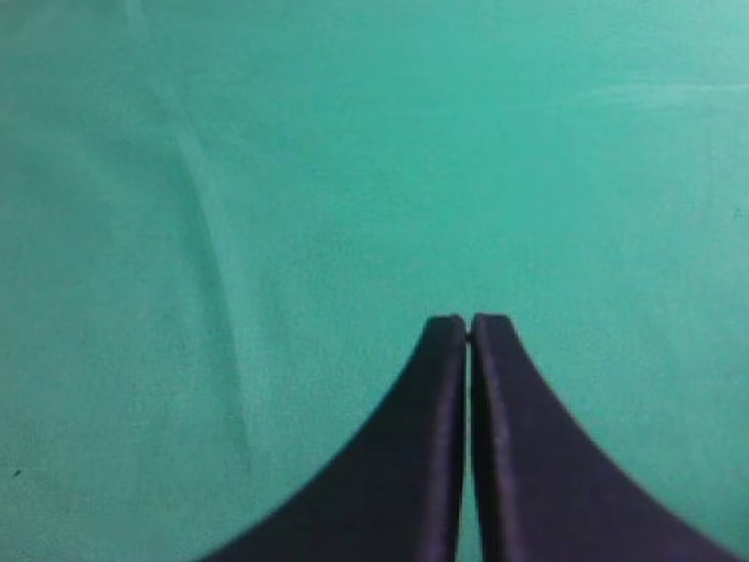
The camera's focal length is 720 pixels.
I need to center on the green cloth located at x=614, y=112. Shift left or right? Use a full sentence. The lateral correction needed for the green cloth located at x=614, y=112 is to the right.
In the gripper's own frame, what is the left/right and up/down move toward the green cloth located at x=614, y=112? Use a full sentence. To center the green cloth located at x=614, y=112 on the tool axis, the gripper moves 76 mm right and 27 mm down.
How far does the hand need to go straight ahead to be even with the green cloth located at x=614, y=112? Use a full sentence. Ignoring sideways offset, the green cloth located at x=614, y=112 is ahead of the fingertips along the gripper's pointing direction by 263 mm.
